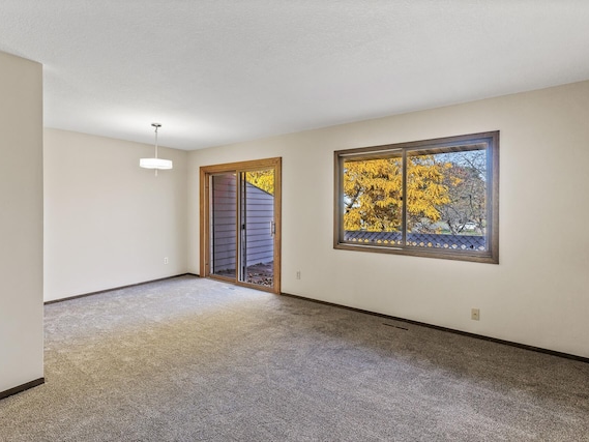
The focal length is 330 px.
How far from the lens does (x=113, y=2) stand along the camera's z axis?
183cm

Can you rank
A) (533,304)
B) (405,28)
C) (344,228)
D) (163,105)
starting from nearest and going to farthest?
(405,28) → (533,304) → (163,105) → (344,228)

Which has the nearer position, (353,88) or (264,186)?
(353,88)

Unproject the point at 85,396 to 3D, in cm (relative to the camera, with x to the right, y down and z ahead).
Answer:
(-147, 124, 233)

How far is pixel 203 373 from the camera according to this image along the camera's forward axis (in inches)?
104

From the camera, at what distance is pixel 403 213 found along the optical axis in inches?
154

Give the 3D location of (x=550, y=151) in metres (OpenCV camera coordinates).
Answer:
(2.35, -0.64, 2.93)

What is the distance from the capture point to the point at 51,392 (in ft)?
7.86

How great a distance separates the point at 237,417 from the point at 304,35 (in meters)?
2.51

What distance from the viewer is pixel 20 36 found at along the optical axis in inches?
86.7

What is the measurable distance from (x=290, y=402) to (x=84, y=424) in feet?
4.18

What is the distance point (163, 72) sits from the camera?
2.77m

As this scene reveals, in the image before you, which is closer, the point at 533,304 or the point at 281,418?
the point at 281,418

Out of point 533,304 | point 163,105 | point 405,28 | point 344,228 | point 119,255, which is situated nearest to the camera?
point 405,28

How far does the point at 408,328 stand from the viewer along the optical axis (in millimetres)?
3616

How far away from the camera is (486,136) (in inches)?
129

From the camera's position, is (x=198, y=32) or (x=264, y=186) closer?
(x=198, y=32)

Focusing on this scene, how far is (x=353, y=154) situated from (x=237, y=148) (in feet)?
7.48

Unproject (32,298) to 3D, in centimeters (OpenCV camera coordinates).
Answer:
(-199, 59, 253)

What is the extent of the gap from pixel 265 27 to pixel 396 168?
251cm

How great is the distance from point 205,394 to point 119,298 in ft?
10.4

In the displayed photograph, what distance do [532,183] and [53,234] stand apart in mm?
5889

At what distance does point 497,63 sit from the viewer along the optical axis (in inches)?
98.6
